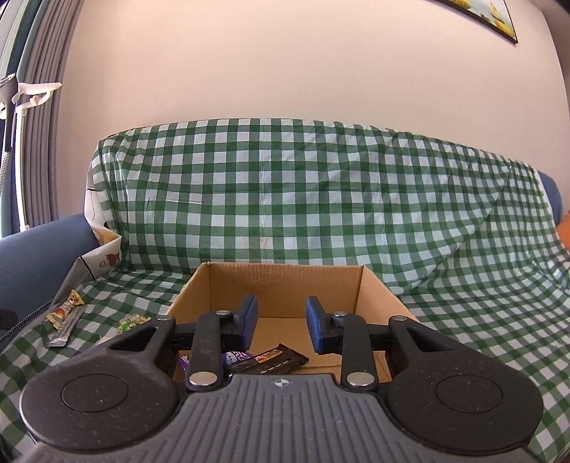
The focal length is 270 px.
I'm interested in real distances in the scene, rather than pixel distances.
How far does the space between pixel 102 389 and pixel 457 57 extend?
1363 millimetres

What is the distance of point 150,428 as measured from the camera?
0.122 ft

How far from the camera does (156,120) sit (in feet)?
2.636

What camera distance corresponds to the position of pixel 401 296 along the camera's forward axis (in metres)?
0.590

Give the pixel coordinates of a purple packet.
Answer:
[233, 356]

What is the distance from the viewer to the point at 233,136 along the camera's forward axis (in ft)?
2.280

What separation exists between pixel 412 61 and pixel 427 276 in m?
0.816

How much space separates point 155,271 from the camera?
0.677 metres

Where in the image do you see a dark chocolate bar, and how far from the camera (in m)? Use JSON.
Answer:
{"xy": [274, 362], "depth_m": 0.323}

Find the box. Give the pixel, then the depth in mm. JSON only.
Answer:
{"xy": [285, 285], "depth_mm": 453}

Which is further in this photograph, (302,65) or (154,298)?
(302,65)

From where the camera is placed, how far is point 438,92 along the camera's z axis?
0.797m

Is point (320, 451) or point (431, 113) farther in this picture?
point (431, 113)

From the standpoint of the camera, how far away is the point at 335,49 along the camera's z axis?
76.9 cm

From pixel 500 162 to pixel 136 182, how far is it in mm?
1264

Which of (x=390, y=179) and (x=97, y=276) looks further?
(x=390, y=179)

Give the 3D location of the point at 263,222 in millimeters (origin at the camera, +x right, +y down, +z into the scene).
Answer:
(-48, -41, 691)

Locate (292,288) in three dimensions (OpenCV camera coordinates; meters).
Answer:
(0.018, 0.085, 0.455)

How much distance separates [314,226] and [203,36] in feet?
2.656

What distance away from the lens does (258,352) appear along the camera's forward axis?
37.6cm
